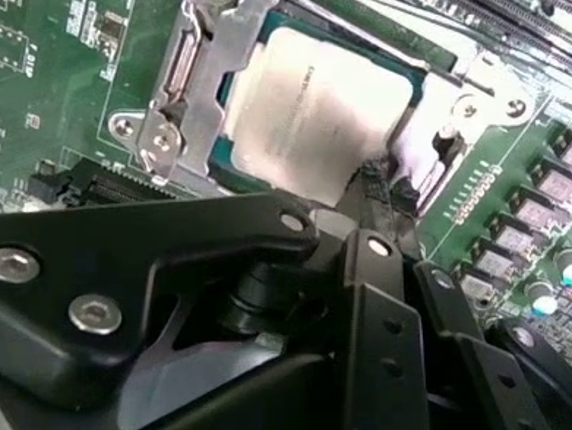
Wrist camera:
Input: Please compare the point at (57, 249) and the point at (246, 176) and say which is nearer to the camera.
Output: point at (57, 249)
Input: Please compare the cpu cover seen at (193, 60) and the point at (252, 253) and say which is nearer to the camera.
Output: point at (252, 253)
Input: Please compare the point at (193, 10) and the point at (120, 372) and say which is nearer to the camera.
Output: point at (120, 372)
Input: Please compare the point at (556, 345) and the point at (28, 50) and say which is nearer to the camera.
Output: point at (28, 50)
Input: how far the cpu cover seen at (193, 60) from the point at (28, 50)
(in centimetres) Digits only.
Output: 4.8
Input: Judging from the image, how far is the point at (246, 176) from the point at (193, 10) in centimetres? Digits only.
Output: 4.6
